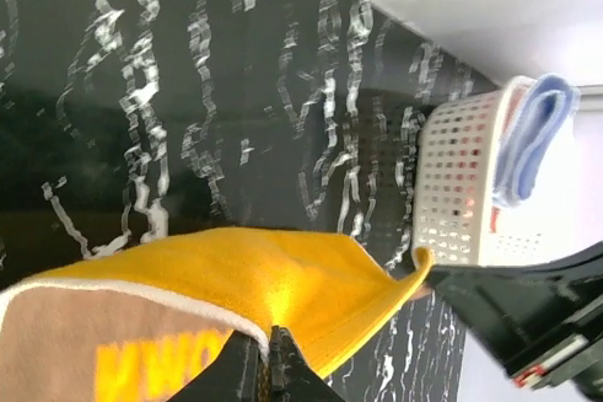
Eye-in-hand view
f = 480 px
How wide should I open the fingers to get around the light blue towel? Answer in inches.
1.5
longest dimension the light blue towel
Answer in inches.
4.7
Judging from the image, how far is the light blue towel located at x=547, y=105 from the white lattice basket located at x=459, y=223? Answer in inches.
4.9
